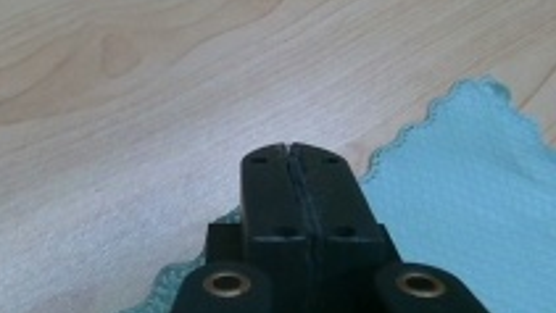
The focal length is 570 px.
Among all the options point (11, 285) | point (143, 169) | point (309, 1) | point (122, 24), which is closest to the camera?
point (11, 285)

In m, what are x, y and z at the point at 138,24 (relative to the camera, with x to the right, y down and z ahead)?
(-0.042, -0.039, 0.169)

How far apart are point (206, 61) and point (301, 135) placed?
0.036 meters

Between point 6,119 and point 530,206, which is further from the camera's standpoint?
point 530,206

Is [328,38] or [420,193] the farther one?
[328,38]

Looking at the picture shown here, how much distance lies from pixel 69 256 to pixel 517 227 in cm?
12.0

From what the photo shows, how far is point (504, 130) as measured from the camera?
0.180 metres

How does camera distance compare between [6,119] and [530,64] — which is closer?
[6,119]

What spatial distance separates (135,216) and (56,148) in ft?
0.092

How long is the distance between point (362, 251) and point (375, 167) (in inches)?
3.20

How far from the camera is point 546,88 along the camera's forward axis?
0.193 metres

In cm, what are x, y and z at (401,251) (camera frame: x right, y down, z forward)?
(3.2, 2.5, 15.2)

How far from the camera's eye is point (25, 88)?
0.150 m

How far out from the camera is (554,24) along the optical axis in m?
0.209

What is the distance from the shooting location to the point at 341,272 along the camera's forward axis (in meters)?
0.083

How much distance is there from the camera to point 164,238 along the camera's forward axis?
0.140 metres

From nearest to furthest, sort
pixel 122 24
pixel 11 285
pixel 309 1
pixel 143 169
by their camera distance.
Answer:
1. pixel 11 285
2. pixel 143 169
3. pixel 122 24
4. pixel 309 1

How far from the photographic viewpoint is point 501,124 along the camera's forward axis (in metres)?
0.181

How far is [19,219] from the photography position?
0.133 metres

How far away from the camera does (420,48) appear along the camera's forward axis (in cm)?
18.9

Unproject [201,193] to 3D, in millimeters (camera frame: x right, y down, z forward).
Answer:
(-20, 10, 147)

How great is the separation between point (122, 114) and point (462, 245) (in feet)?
0.323

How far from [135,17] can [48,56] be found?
2.9 centimetres
